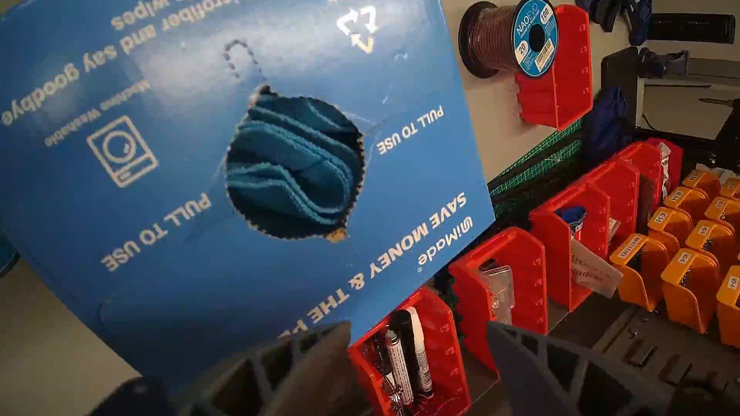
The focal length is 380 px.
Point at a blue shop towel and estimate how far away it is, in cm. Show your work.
Location: (295, 172)
Opposite edges: (270, 236), (318, 99)
Size in the image = √((318 − 270)² + (236 − 99)²) = 145 px
Real size ≈ 5.4 cm
Distance = focal length × real size ÷ size in the image = 380 × 5.4 ÷ 145 = 14.2 cm
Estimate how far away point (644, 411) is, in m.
0.068
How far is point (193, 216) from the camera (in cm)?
12.2
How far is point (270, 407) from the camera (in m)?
0.074
